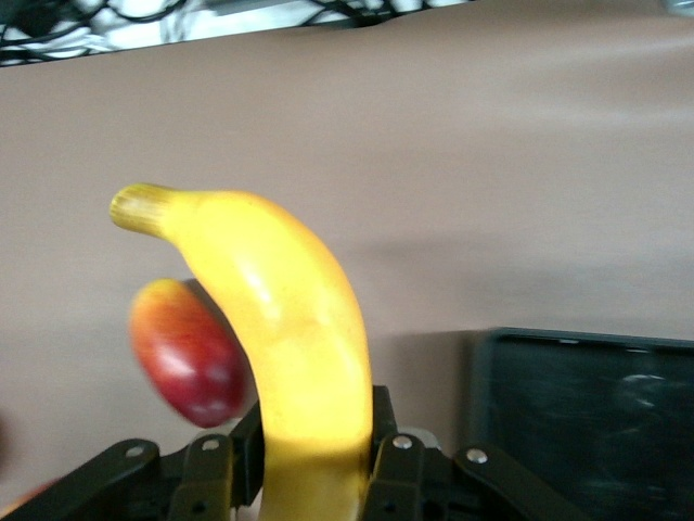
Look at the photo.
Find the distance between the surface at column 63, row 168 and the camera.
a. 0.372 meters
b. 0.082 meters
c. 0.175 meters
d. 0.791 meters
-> a
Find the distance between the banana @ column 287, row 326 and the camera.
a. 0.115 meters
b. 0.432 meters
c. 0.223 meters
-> a
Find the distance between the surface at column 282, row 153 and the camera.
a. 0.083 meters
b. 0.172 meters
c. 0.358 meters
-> c
